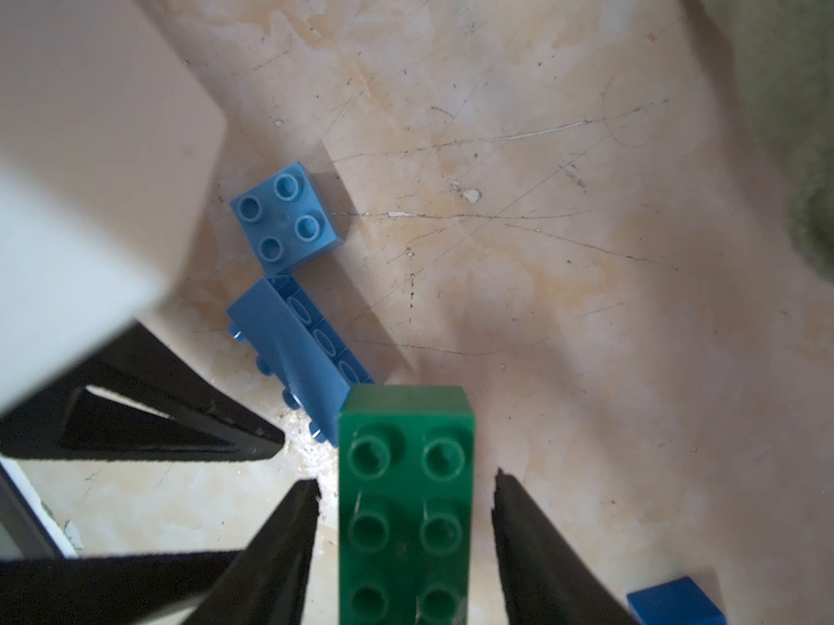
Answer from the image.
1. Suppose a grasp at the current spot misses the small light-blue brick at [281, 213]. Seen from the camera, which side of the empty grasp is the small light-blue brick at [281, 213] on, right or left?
left
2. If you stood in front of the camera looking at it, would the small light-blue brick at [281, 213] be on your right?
yes
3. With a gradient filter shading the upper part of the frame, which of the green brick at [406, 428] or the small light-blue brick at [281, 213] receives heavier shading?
the small light-blue brick
